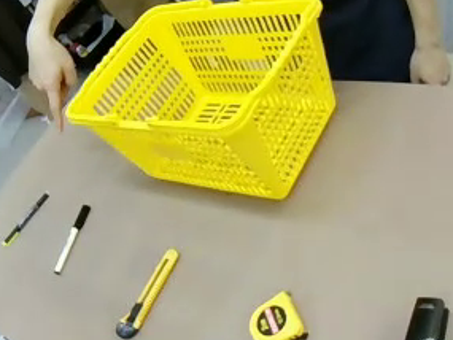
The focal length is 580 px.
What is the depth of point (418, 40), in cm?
96.0
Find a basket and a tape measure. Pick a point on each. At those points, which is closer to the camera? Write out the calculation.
Basket: at (212, 94), depth ≈ 100.4 cm
Tape measure: at (275, 324), depth ≈ 65.2 cm
Comparison: 65.2 < 100.4
Closer to the camera: tape measure
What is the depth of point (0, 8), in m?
2.320
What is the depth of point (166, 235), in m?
0.858
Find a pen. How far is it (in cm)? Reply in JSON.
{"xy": [42, 200], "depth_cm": 107.1}
